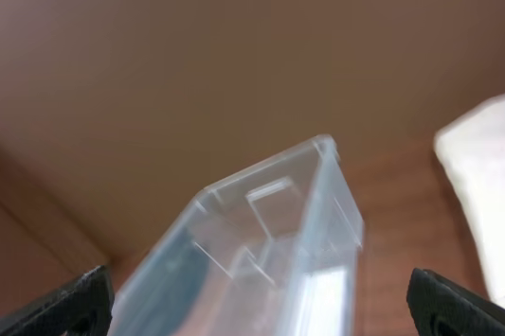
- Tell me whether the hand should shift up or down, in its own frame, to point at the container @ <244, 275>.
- For pointing at the container @ <244, 275>, the required vertical shift in gripper coordinates is down.
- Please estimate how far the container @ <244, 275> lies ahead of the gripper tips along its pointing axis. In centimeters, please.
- The forward offset of the container @ <244, 275> from the gripper's fingertips along the approach axis is 31.4 centimeters.
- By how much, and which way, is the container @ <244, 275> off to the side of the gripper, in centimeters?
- Taken left-right from the claw, the container @ <244, 275> is located 4.0 centimeters to the left.
